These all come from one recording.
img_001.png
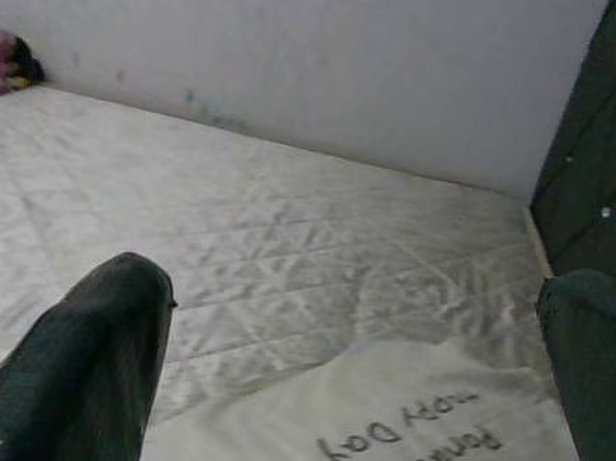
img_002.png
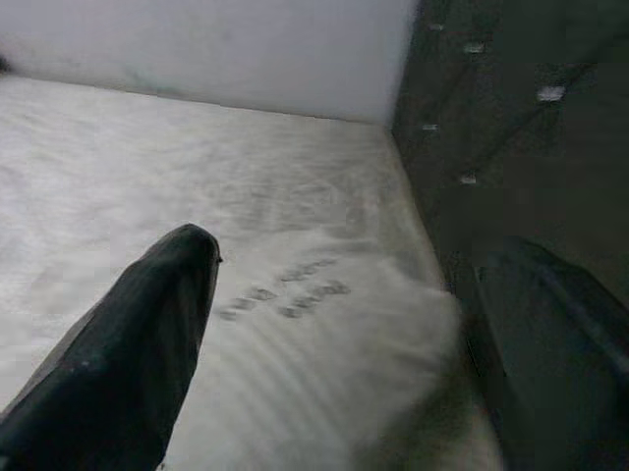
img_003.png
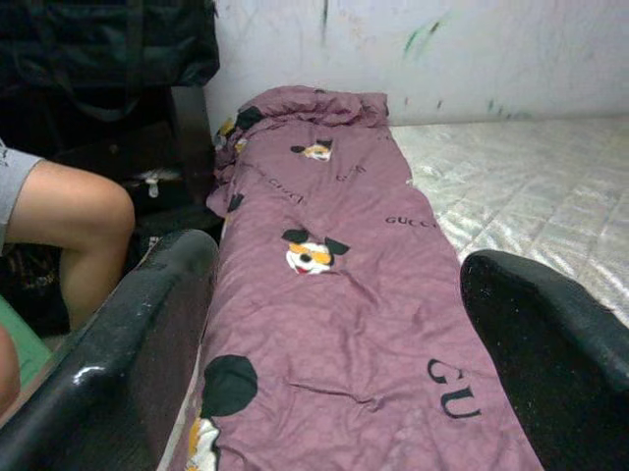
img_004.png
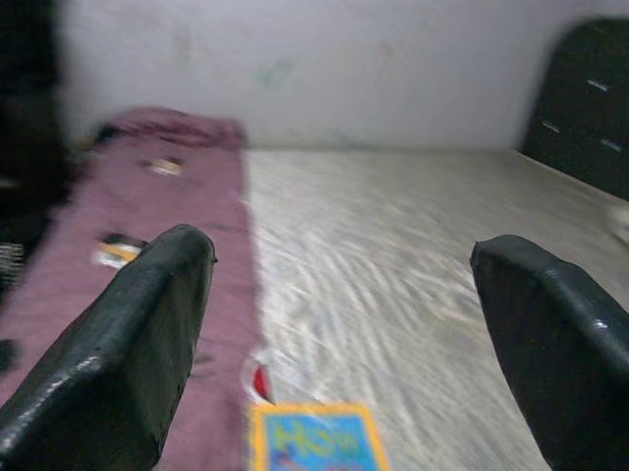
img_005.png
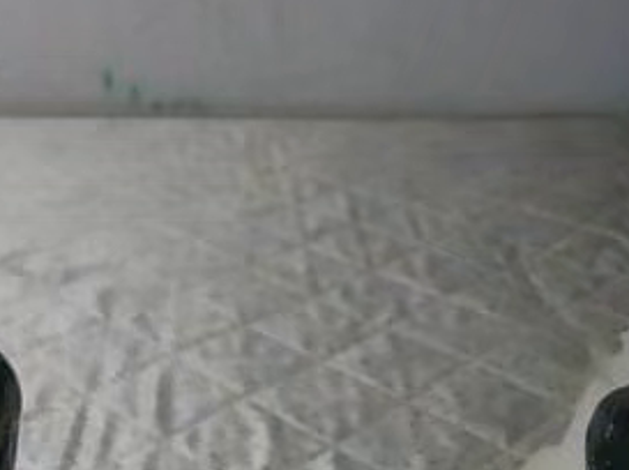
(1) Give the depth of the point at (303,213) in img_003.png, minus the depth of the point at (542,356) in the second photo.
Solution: 75.5 centimeters.
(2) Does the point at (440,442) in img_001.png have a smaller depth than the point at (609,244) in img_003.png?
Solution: Yes.
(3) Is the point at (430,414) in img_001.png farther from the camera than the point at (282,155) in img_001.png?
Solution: No.
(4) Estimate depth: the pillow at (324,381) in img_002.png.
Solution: Approximately 33.2 centimeters.
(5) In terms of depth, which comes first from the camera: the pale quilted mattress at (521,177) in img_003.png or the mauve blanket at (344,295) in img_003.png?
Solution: The mauve blanket.
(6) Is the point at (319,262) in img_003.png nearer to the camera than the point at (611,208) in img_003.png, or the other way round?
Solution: The point at (319,262) in img_003.png.
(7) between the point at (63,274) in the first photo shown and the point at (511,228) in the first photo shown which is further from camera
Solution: The point at (511,228) in the first photo shown.
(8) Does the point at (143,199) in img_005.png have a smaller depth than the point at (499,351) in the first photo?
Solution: No.
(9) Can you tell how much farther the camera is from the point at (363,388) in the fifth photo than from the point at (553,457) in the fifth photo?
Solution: Approximately 25.3 centimeters.
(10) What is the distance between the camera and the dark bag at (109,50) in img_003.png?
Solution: Approximately 79.9 centimeters.
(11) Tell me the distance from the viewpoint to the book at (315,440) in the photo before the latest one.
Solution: Approximately 48.2 centimeters.
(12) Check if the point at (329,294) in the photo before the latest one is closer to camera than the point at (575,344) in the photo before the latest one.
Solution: No.
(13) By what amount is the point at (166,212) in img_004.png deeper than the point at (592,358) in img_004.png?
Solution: Approximately 87.5 centimeters.
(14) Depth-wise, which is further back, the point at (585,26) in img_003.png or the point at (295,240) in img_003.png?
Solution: The point at (585,26) in img_003.png.
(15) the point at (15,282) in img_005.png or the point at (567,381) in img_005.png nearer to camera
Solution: The point at (567,381) in img_005.png.
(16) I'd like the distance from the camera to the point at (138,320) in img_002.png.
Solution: Approximately 6.4 centimeters.
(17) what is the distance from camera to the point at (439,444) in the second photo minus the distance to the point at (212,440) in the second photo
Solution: Approximately 16.7 centimeters.
